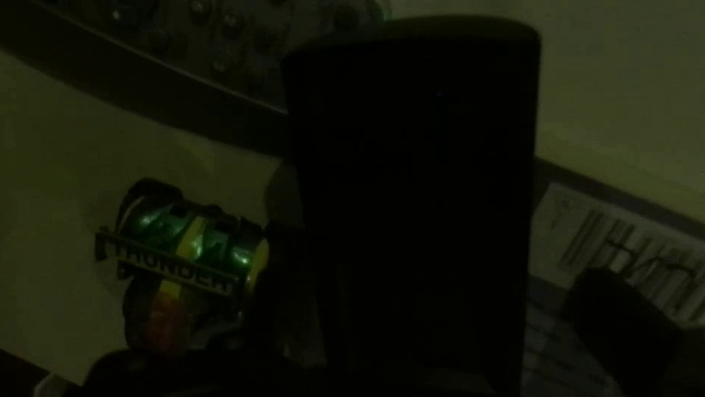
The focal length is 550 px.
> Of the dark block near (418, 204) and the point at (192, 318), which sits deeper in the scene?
point at (192, 318)
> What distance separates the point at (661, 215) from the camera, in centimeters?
15.5
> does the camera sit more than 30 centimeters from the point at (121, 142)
nope
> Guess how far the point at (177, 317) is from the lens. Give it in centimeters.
18.5
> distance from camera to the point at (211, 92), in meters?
0.201
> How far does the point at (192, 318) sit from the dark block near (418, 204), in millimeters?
91
